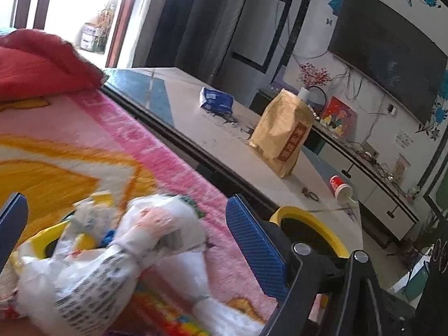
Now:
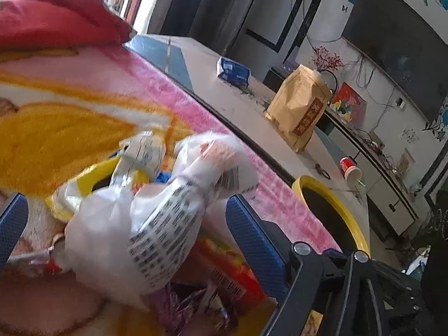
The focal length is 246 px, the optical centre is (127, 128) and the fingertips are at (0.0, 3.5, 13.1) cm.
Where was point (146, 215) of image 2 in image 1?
[76, 280]
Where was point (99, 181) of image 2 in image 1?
[50, 243]
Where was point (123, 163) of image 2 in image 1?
[71, 227]
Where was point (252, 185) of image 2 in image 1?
[199, 243]
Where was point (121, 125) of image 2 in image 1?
[84, 180]
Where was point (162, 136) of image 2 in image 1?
[124, 189]
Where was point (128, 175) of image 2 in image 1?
[75, 238]
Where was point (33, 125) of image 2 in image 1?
[1, 184]
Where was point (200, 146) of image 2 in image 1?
[142, 211]
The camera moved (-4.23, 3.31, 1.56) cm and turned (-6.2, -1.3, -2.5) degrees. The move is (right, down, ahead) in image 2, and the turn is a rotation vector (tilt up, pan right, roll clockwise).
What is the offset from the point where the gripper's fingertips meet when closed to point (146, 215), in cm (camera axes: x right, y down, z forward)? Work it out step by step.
Match in image 1: (76, 280)
Lens distortion: too large to triangulate
Depth ~ 11.9 cm
Right of the camera ~ 0.9 cm
Down from the camera ~ 4.4 cm
From the fingertips = (right, down, depth) - fingertips = (0.9, 4.4, 11.9) - (0.0, 3.5, 13.1) = (0.9, 0.9, -1.2) cm
Between the fingers? yes
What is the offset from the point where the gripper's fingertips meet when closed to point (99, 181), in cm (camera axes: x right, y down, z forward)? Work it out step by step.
Match in image 1: (50, 243)
Lens distortion: too large to triangulate
Depth ~ 16.7 cm
Right of the camera = (x - centre x) * depth / focal length = (99 - 127) * 16.7 / 246 = -1.9 cm
Down from the camera = (y - centre y) * depth / focal length = (181 - 128) * 16.7 / 246 = 3.6 cm
From the fingertips = (right, down, depth) - fingertips = (-1.9, 3.6, 16.7) - (0.0, 3.5, 13.1) = (-1.9, 0.1, 3.6) cm
Between the fingers? no
